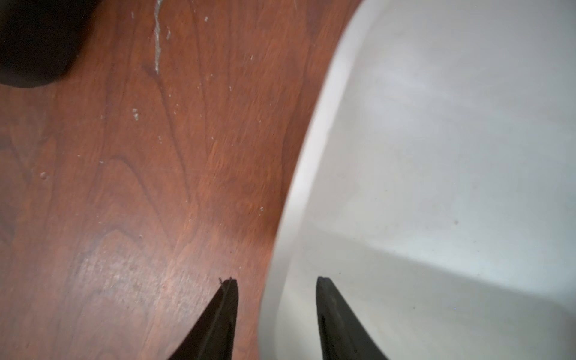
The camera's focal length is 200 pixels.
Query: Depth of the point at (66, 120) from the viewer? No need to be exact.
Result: 4 inches
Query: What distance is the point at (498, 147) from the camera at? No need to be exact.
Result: 5 inches
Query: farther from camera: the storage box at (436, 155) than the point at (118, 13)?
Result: yes
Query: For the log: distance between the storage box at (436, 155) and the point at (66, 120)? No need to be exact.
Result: 9 inches
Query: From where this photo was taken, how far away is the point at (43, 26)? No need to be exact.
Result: 3 inches
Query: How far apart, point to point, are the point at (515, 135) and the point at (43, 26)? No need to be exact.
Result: 10 inches
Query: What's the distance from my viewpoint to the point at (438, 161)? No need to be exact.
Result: 5 inches
